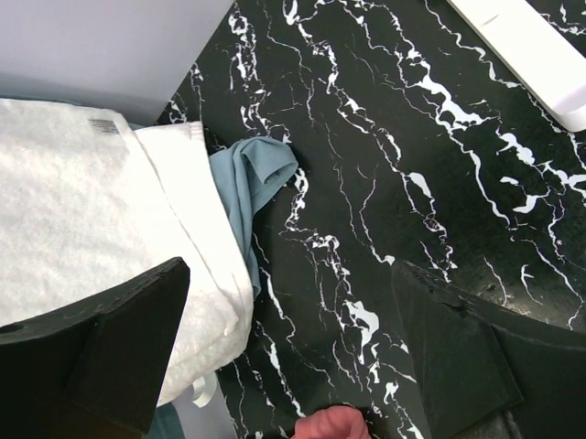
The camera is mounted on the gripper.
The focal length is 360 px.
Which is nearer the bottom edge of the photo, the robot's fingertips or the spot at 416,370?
the spot at 416,370

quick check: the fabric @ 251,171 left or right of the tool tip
left

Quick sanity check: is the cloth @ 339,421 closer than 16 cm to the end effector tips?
no

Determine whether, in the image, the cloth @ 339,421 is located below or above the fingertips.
below

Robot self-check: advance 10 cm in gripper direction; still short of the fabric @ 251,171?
yes

